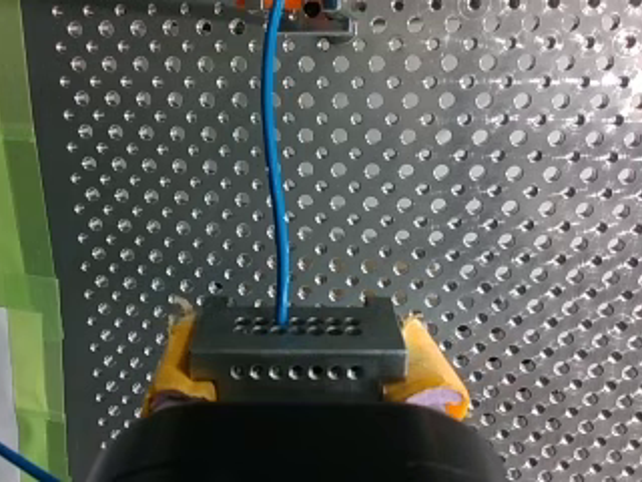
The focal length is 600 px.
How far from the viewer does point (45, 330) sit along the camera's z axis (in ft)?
1.378

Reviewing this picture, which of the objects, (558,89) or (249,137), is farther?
(249,137)

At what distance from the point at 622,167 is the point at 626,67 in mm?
54

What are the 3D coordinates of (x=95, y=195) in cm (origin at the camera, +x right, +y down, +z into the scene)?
(-14.7, -2.9, 38.8)

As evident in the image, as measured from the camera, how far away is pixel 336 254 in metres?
0.380

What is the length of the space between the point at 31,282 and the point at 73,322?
40 mm

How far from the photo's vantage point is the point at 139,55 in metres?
0.359

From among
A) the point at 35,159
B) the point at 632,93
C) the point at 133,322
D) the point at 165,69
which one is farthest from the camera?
the point at 133,322

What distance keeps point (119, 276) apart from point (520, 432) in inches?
11.22

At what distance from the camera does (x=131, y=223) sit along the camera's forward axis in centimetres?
39.0

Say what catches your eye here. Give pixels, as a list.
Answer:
- connector [297, 346]

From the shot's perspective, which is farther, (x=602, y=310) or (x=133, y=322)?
(x=133, y=322)

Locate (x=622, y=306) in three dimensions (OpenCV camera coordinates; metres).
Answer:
(0.179, 0.039, 0.370)

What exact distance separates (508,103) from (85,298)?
11.72 inches

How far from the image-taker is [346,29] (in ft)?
1.118

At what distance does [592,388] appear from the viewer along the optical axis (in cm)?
38.6

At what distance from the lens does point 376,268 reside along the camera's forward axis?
1.246 ft

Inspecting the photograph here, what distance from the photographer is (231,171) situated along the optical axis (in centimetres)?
37.3
